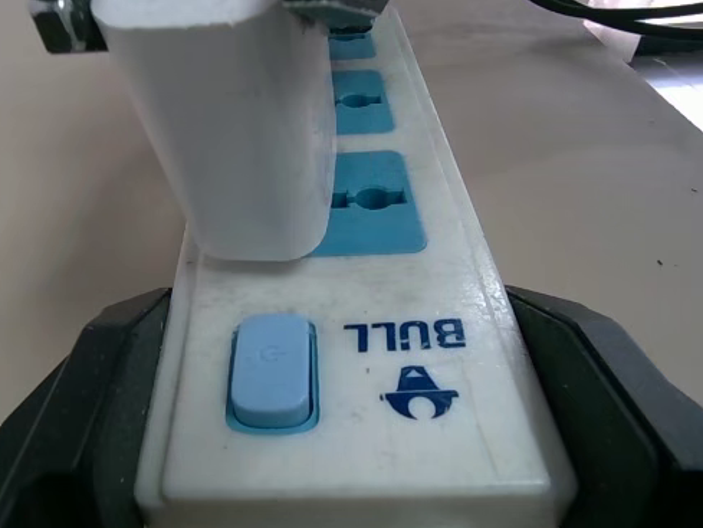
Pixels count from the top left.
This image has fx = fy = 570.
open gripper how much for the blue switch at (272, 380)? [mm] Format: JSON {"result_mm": 12}
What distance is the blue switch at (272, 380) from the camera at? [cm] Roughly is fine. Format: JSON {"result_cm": 8}
